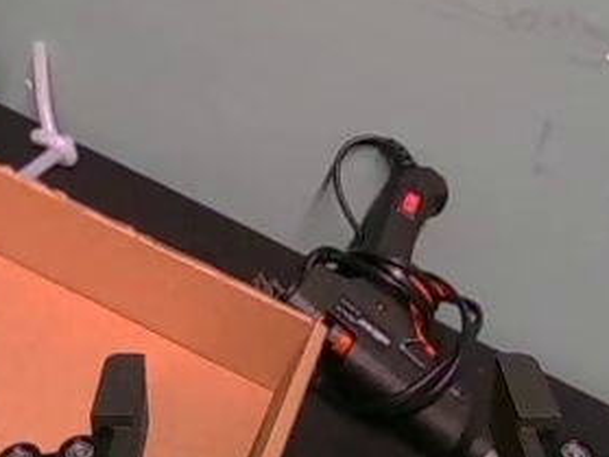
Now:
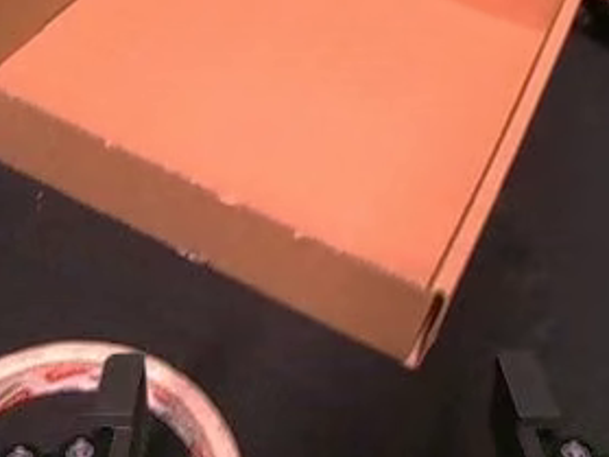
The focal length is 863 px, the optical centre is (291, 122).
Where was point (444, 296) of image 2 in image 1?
out of view
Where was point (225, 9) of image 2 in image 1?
out of view
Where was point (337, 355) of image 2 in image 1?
out of view
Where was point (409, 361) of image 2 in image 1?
out of view
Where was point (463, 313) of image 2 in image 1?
out of view
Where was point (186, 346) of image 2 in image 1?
out of view
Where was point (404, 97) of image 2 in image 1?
out of view
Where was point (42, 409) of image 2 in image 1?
out of view
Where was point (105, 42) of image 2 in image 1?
out of view
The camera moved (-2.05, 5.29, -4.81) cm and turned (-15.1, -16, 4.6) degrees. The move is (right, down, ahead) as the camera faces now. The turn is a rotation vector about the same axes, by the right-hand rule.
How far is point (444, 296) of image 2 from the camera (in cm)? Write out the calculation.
In image 1: out of view, so can't triangulate
Depth by eye ≈ 23.7 cm
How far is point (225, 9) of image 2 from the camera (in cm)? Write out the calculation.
In image 1: out of view, so can't triangulate
Depth by eye ≈ 38.1 cm
